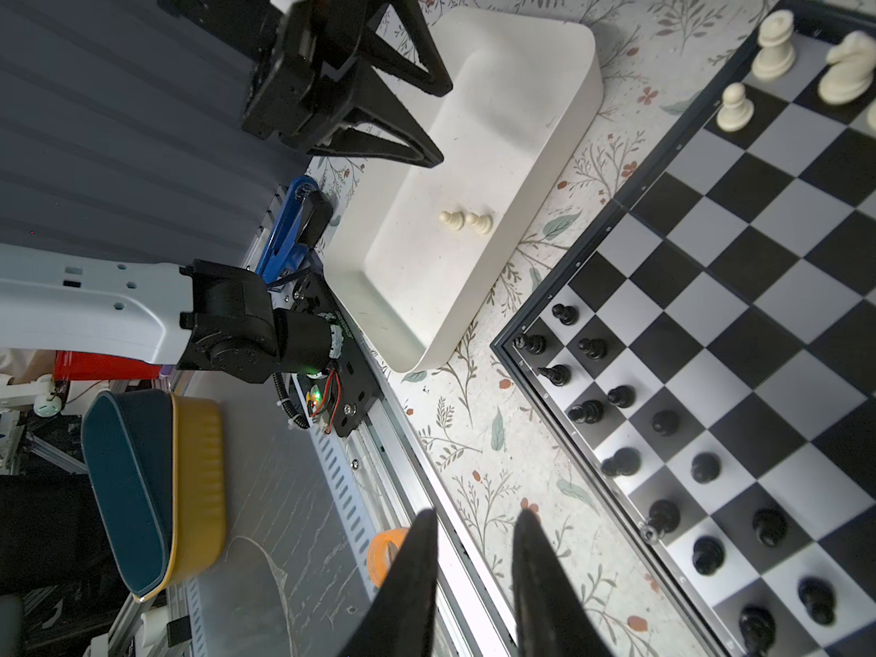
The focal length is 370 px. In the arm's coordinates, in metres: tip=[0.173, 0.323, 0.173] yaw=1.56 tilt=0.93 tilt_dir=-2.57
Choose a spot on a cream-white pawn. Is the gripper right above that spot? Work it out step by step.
Cream-white pawn: at (737, 105)
Spot straight below the gripper: (615, 476)
Gap right in the picture ≈ 0.080 m
Gap up in the picture ≈ 0.172 m
Picture right, in the arm's axes = (cos(yaw), sin(yaw)) = (cos(1.56), sin(1.56)) = (0.011, 1.000)
Picture up, in the arm's axes = (-sin(yaw), cos(yaw)) = (-1.000, 0.011)
Move = gap right × picture right + gap up × picture up = 0.080 × (0.011, 1.000) + 0.172 × (-1.000, 0.011) = (-0.171, 0.082) m
Goal = tip + move = (0.173, 0.323) + (-0.171, 0.082) = (0.002, 0.405) m
Length of the move = √((-0.171)² + 0.082²) = 0.190 m
Lined up (within 0.02 m)? 0.190 ≥ 0.02, so no
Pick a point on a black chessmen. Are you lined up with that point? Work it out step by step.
Black chessmen: at (566, 313)
Spot straight below the gripper: (615, 476)
Gap right in the picture ≈ -0.020 m
Gap up in the picture ≈ 0.087 m
Picture right, in the arm's axes = (cos(yaw), sin(yaw)) = (cos(1.56), sin(1.56)) = (0.011, 1.000)
Picture up, in the arm's axes = (-sin(yaw), cos(yaw)) = (-1.000, 0.011)
Move = gap right × picture right + gap up × picture up = -0.020 × (0.011, 1.000) + 0.087 × (-1.000, 0.011) = (-0.087, -0.019) m
Goal = tip + move = (0.173, 0.323) + (-0.087, -0.019) = (0.086, 0.304) m
Length of the move = √((-0.087)² + (-0.019)²) = 0.089 m
Lined up (within 0.02 m)? 0.089 ≥ 0.02, so no
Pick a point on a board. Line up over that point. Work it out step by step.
Board: at (818, 334)
Spot straight below the gripper: (615, 476)
Gap right in the picture ≈ 0.092 m
Gap up in the picture ≈ 0.061 m
Picture right, in the arm's axes = (cos(yaw), sin(yaw)) = (cos(1.56), sin(1.56)) = (0.011, 1.000)
Picture up, in the arm's axes = (-sin(yaw), cos(yaw)) = (-1.000, 0.011)
Move = gap right × picture right + gap up × picture up = 0.092 × (0.011, 1.000) + 0.061 × (-1.000, 0.011) = (-0.060, 0.093) m
Goal = tip + move = (0.173, 0.323) + (-0.060, 0.093) = (0.113, 0.416) m
Length of the move = √((-0.060)² + 0.093²) = 0.111 m
Lined up before moving (within 0.02 m)? 0.111 ≥ 0.02, so no
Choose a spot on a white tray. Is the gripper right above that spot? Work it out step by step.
White tray: at (413, 275)
Spot straight below the gripper: (615, 476)
Gap right in the picture ≈ -0.186 m
Gap up in the picture ≈ 0.159 m
Picture right, in the arm's axes = (cos(yaw), sin(yaw)) = (cos(1.56), sin(1.56)) = (0.011, 1.000)
Picture up, in the arm's axes = (-sin(yaw), cos(yaw)) = (-1.000, 0.011)
Move = gap right × picture right + gap up × picture up = -0.186 × (0.011, 1.000) + 0.159 × (-1.000, 0.011) = (-0.161, -0.184) m
Goal = tip + move = (0.173, 0.323) + (-0.161, -0.184) = (0.012, 0.139) m
Length of the move = √((-0.161)² + (-0.184)²) = 0.244 m
Lined up (within 0.02 m)? 0.244 ≥ 0.02, so no
